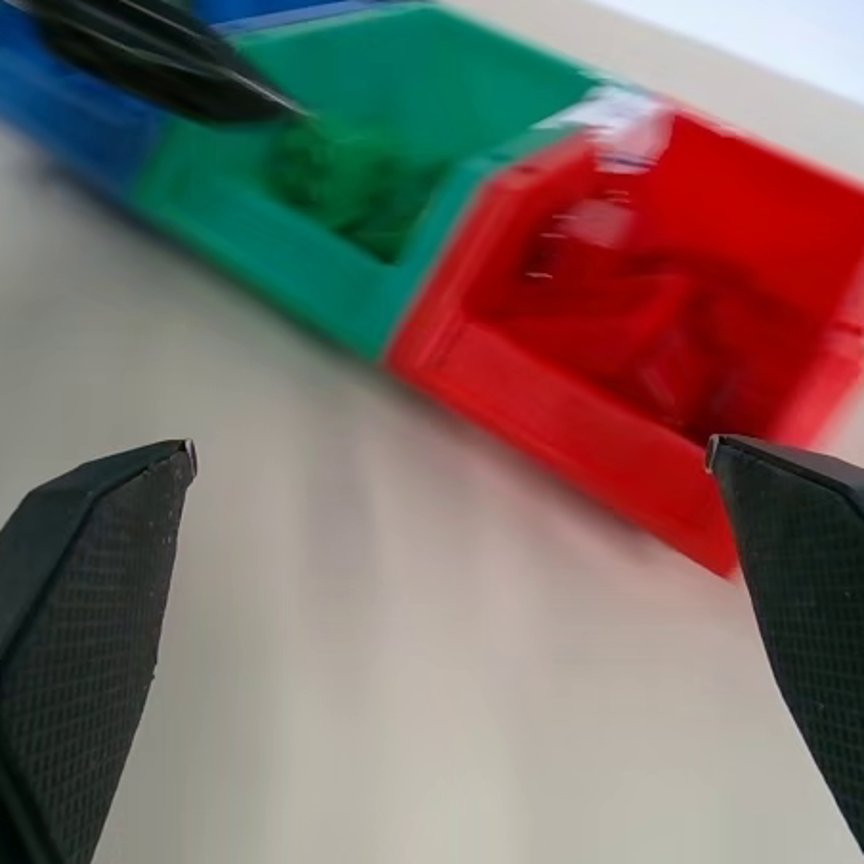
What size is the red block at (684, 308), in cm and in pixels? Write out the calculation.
Physical size ≈ 12.6 cm
Opposite edges: (488, 186), (840, 406)
Apparent size = √((840 - 488)² + (406 - 186)²) = 415 px
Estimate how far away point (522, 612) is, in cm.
21.4
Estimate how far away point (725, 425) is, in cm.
25.0
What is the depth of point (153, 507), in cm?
8.8
